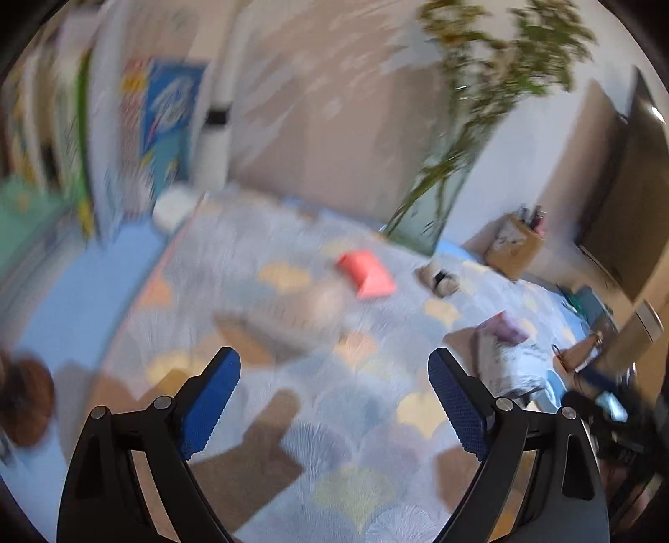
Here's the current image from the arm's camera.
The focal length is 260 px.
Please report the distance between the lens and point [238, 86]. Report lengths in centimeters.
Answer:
I'd estimate 28.6 centimeters.
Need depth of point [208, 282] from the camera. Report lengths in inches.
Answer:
Around 8.9 inches.
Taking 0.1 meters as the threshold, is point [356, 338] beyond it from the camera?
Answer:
Yes.
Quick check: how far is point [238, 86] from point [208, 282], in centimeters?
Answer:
Roughly 29.6 centimeters.
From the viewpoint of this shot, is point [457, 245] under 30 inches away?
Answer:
Yes.
